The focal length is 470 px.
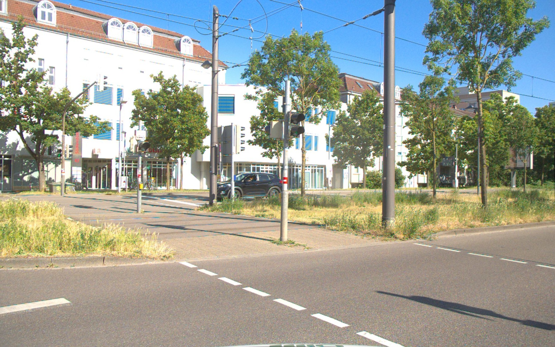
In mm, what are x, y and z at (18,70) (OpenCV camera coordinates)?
(-19811, -7179, 35130)

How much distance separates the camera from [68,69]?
141 feet

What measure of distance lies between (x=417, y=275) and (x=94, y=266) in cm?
511

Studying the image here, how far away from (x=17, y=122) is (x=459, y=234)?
31.7 m

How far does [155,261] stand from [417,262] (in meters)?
4.65

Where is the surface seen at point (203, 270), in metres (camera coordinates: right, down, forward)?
(-1.22, 1.49, 7.30)

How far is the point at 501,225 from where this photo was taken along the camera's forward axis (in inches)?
544

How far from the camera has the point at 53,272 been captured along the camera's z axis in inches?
278

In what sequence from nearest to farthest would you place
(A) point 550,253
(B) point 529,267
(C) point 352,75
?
1. (B) point 529,267
2. (A) point 550,253
3. (C) point 352,75

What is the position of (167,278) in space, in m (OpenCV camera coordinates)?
(-1.68, 1.50, 6.84)

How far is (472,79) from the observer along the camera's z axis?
1554cm

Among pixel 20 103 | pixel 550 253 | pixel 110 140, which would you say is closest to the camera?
pixel 550 253

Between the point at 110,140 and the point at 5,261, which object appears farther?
the point at 110,140

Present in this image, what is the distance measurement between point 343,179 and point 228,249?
178 feet

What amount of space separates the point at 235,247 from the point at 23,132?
99.5 feet

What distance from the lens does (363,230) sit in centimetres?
1242

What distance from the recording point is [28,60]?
40.8m

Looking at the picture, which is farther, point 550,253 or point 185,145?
point 185,145

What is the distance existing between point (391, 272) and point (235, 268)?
2525 millimetres

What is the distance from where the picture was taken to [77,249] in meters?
7.92

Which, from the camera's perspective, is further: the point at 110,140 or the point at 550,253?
the point at 110,140

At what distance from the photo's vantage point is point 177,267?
24.9 ft

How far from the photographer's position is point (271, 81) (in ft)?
74.7
